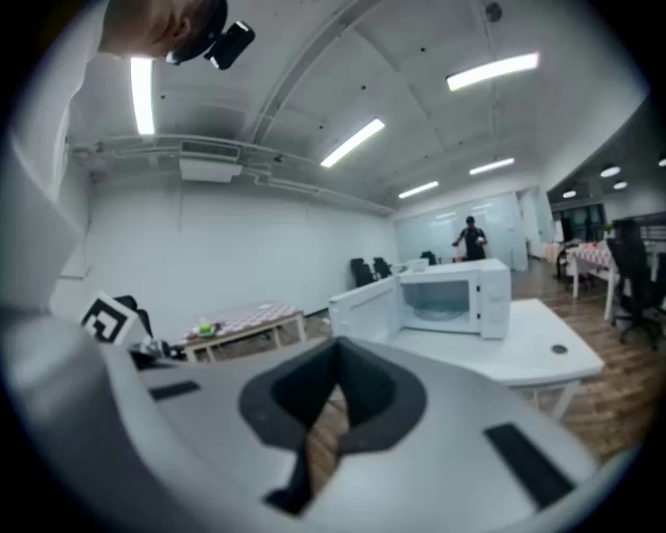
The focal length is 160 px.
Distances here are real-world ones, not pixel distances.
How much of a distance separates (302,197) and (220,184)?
6.360 ft

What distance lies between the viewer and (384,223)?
238.71 inches

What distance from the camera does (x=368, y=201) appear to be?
185.05 inches

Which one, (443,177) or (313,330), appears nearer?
(313,330)

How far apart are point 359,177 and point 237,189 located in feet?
9.294

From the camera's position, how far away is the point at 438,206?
15.956ft

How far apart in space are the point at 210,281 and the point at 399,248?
20.336 feet

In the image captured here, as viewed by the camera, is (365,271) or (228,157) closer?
(228,157)

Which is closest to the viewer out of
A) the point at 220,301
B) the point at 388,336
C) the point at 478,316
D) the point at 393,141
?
the point at 478,316

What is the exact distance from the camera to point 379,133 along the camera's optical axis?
2975 mm

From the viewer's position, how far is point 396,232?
619.8 centimetres

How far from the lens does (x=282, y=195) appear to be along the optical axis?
3448mm

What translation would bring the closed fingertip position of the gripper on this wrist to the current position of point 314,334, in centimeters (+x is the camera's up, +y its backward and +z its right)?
(-120.4, -238.4, -35.9)

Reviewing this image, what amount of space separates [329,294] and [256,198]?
281.1cm

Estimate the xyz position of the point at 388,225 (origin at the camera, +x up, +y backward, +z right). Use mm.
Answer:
(1460, -6226, 2166)

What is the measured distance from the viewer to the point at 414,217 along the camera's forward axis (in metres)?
5.587

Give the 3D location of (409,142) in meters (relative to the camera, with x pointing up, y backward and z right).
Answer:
(3.099, -3.297, 1.909)

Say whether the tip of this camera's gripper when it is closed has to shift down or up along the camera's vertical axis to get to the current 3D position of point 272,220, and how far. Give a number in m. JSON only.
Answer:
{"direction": "up", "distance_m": 0.935}

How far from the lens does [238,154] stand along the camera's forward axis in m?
1.965

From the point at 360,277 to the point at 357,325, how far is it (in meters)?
3.284

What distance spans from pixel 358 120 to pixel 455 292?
136.61 inches

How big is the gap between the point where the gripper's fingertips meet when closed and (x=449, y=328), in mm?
677

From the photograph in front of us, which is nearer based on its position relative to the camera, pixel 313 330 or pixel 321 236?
pixel 313 330

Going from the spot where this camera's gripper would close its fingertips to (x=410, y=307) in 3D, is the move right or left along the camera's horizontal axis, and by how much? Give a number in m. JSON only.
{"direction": "right", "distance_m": 0.409}

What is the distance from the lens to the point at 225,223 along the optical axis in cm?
259.3

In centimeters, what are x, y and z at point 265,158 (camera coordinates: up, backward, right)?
(207.2, -269.9, -143.4)

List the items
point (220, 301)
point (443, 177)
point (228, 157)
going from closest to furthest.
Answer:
point (228, 157) < point (220, 301) < point (443, 177)
